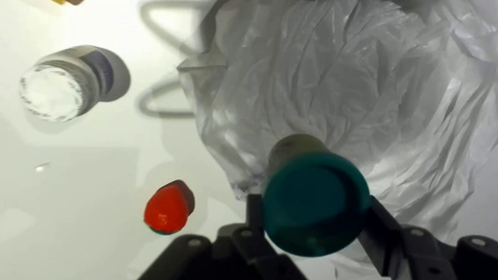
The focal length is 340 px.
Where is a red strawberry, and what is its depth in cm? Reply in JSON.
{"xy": [167, 211], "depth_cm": 33.0}
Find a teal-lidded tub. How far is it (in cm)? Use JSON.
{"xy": [316, 192], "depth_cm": 15.9}
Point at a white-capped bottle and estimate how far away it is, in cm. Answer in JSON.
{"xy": [60, 88], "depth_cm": 22.6}
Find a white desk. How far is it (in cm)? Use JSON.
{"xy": [67, 190], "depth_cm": 35.1}
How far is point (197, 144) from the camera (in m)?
0.35
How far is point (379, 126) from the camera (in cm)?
35.4
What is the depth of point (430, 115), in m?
0.35
